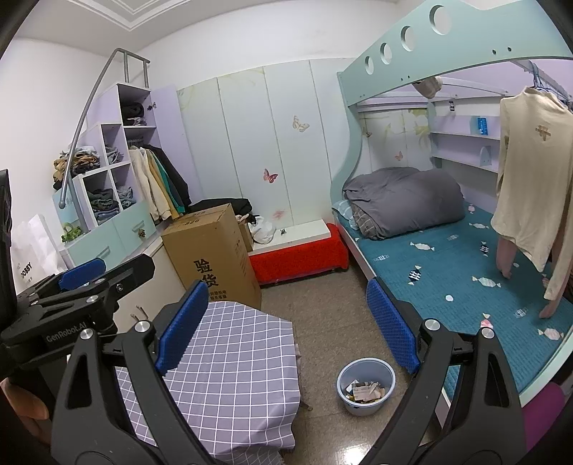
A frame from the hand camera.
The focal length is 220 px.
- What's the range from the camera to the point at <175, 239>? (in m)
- About 1.24 metres
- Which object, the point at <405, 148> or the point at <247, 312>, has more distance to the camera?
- The point at <405, 148>
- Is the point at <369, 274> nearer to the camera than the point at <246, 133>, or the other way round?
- The point at <369, 274>
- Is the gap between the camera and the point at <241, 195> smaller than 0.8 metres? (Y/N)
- N
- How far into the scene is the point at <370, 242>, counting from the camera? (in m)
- About 1.39 metres
